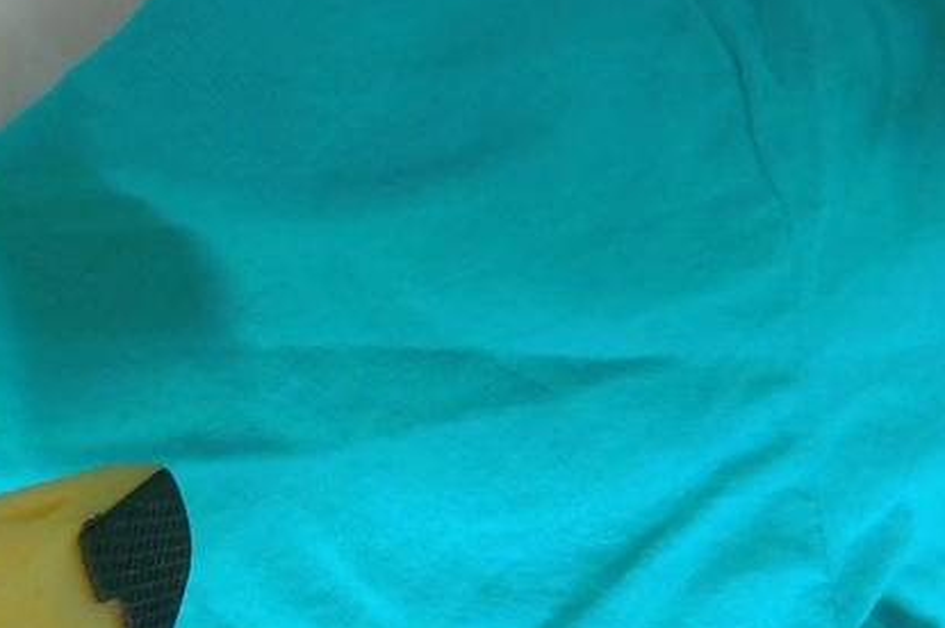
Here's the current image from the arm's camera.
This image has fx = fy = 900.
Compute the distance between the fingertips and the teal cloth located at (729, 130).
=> 2.1 inches
